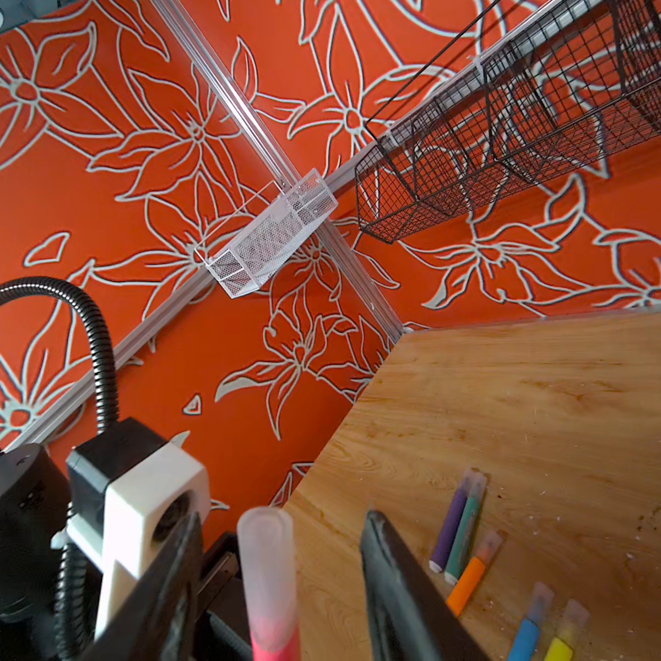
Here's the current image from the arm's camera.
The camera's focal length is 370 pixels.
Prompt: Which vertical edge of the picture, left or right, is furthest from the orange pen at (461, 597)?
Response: left

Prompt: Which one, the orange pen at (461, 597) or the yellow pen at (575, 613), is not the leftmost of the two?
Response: the yellow pen

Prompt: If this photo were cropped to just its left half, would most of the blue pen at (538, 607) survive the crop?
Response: no

